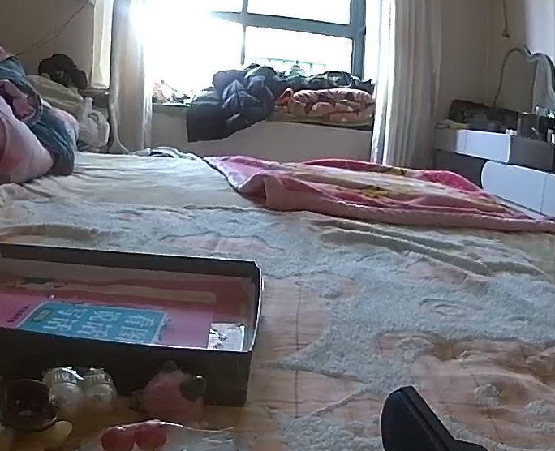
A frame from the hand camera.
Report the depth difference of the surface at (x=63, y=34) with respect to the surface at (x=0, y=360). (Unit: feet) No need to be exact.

8

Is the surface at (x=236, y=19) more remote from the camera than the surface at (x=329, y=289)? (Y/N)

Y

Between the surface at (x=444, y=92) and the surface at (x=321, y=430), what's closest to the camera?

surface at (x=321, y=430)

